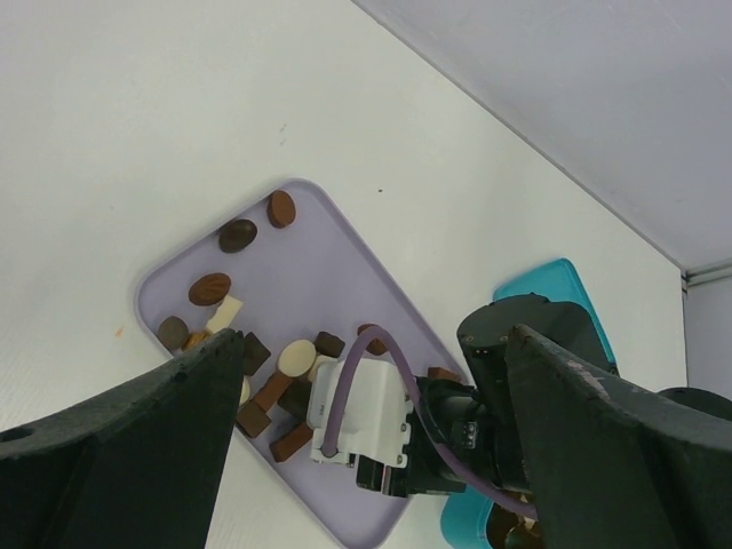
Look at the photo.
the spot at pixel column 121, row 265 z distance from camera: 39.3 cm.
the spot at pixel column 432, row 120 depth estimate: 64.9 cm.
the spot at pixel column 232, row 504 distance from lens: 38.6 cm.
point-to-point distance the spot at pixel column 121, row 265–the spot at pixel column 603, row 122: 67.4 cm.
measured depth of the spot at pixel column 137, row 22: 46.1 cm.
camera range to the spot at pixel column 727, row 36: 57.4 cm.
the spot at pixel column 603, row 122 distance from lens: 72.2 cm.
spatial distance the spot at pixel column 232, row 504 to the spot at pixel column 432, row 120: 50.3 cm.
